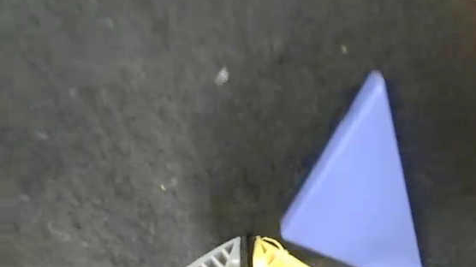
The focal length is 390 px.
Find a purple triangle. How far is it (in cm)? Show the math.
Pixel: (364, 196)
Edge pixels: (291, 203), (404, 181)
Size in the image = √((404 − 291)² + (203 − 181)²) = 115 px
Actual size ≈ 3.1 cm
Distance from the camera = focal length × actual size / size in the image = 390 × 3.1 / 115 = 10.5 cm
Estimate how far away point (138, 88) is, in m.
0.093
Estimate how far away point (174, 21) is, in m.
0.086
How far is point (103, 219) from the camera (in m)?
0.111
